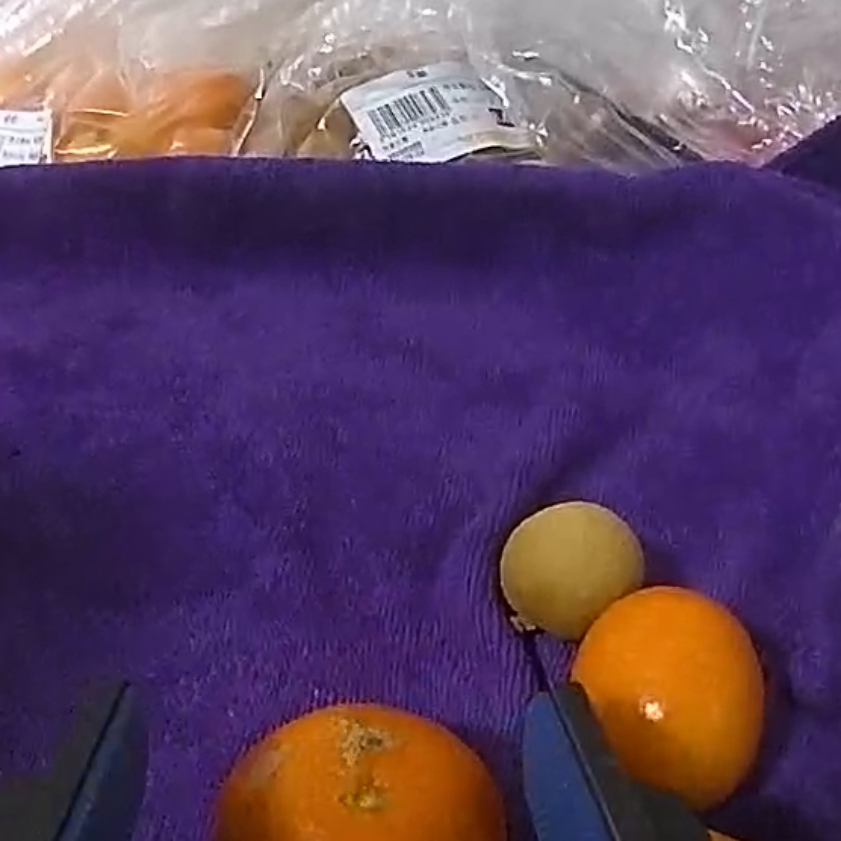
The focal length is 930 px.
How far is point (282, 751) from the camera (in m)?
0.12
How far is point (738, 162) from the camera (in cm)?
22.5
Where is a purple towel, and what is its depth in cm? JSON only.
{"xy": [220, 430], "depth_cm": 21.9}
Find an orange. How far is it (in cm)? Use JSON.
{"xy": [362, 834], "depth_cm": 11.4}
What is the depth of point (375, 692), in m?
0.16
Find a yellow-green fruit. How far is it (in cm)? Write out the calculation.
Position in the image: (572, 560)
Endpoints: (512, 613), (621, 519)
Size in pixels = sqrt((621 - 512)^2 + (613 - 519)^2) = 144 px
Physical size ≈ 2.5 cm
Depth = focal length * physical size / size in pixels = 930 * 2.5 / 144 = 16.1 cm
